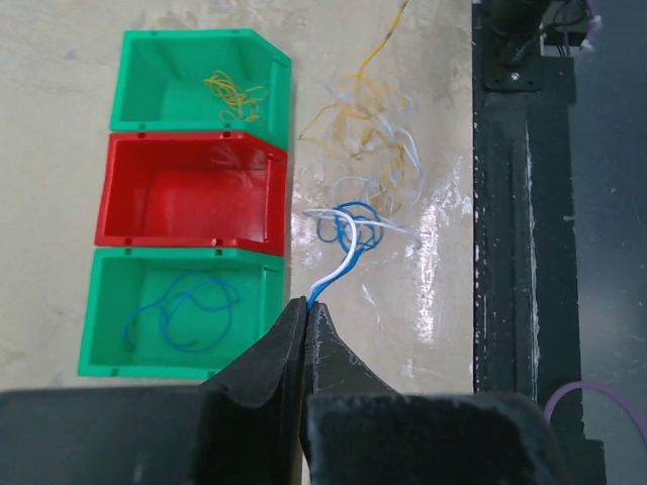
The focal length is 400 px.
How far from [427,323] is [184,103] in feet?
1.30

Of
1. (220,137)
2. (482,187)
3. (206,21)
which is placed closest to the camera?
(220,137)

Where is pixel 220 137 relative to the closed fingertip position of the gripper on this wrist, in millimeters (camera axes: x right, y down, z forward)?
(-102, -134, 251)

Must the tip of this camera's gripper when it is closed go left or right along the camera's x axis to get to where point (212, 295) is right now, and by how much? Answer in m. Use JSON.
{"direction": "left", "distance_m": 0.124}

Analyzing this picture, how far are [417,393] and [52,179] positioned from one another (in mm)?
500

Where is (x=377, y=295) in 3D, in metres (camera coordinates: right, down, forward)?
(0.053, 0.056, 0.442)

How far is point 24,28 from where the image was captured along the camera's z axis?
20.65 inches

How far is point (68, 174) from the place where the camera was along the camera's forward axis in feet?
1.58

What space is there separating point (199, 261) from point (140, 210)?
0.11 metres

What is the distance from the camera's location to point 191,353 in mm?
430

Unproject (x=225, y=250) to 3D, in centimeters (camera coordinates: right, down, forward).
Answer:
(-9.9, 0.4, 37.5)

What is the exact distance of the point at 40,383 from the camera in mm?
430

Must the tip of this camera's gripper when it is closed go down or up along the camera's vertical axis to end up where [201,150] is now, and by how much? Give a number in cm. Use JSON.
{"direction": "up", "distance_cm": 12.7}

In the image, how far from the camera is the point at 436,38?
508mm

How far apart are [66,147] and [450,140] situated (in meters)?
0.48

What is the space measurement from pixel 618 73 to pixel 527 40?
0.393ft

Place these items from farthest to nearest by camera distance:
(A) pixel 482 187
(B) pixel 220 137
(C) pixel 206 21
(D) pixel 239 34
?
(C) pixel 206 21
(A) pixel 482 187
(D) pixel 239 34
(B) pixel 220 137

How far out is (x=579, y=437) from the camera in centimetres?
40.0

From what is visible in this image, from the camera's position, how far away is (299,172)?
47.4 centimetres

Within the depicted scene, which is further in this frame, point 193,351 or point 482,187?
point 482,187

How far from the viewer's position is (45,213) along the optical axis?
47.1cm

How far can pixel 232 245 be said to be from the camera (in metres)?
0.38

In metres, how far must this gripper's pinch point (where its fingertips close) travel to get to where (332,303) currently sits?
0.30

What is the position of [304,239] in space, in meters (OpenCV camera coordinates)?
(-0.029, -0.007, 0.457)

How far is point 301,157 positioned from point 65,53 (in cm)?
35.1

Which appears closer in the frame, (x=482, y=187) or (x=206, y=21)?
(x=482, y=187)
